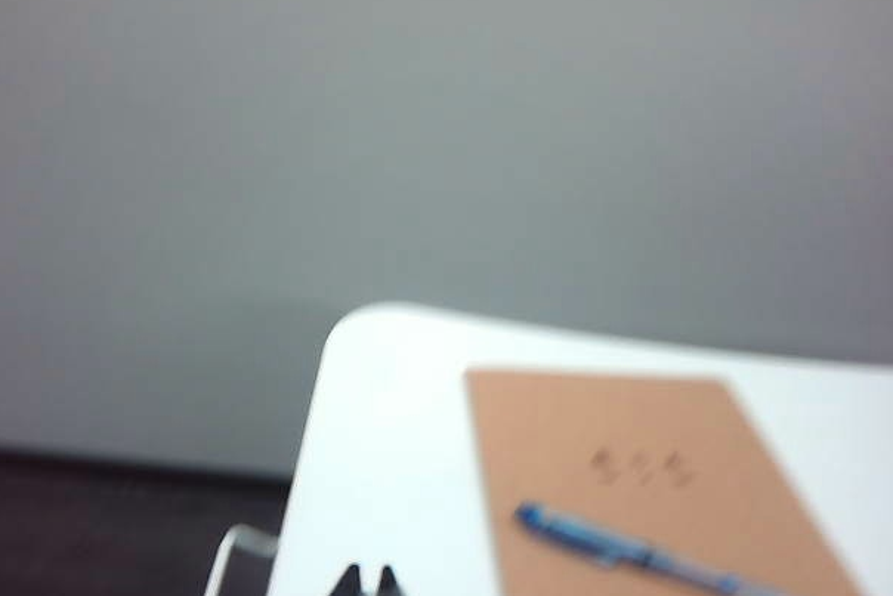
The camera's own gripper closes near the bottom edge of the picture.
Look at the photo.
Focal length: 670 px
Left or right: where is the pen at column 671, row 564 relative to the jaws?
right
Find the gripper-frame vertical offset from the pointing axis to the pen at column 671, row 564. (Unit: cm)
18 cm down
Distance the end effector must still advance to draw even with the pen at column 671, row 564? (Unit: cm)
17 cm
